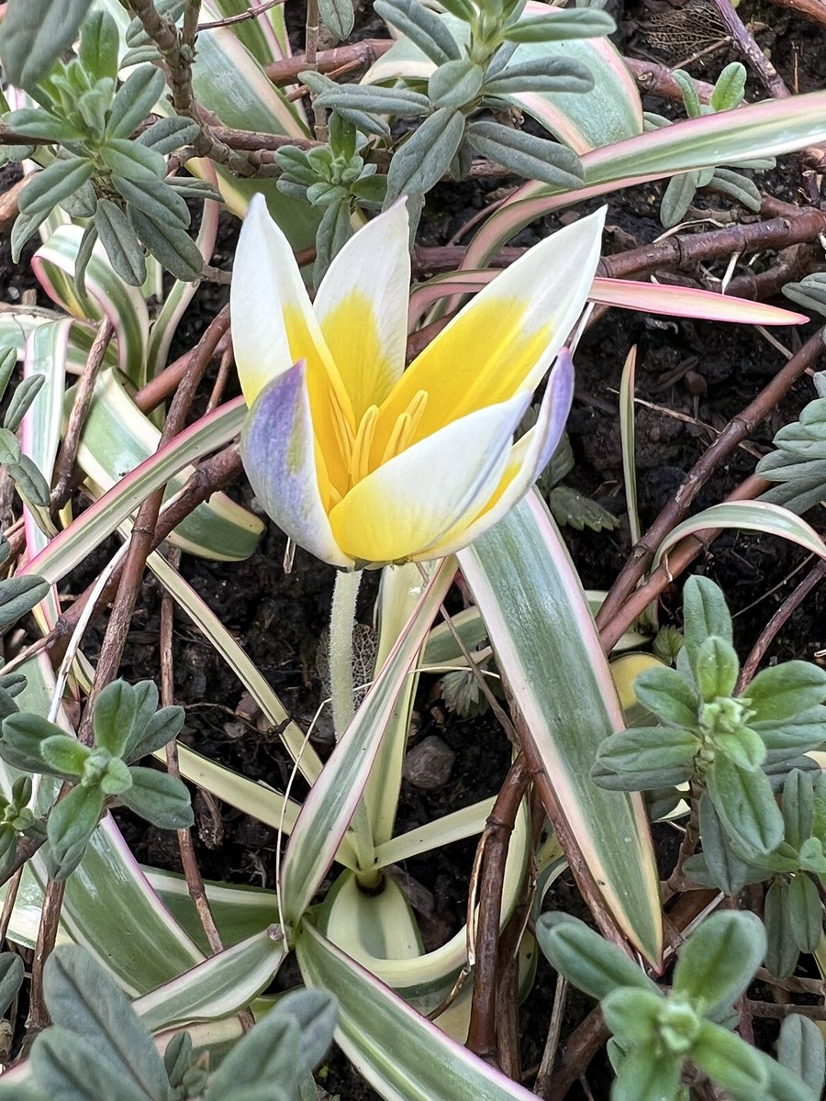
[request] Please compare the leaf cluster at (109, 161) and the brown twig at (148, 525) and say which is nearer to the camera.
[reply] the leaf cluster
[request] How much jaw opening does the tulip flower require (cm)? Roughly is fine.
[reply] 6 cm
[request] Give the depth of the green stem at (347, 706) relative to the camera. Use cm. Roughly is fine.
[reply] 25 cm
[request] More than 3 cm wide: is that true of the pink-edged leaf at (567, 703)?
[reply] no
